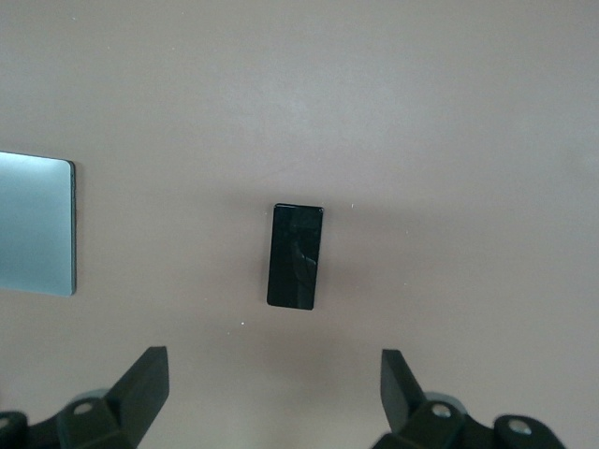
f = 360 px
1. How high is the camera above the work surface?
52.1 cm
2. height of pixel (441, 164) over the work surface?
0.0 cm
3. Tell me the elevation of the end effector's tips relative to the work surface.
37.3 cm
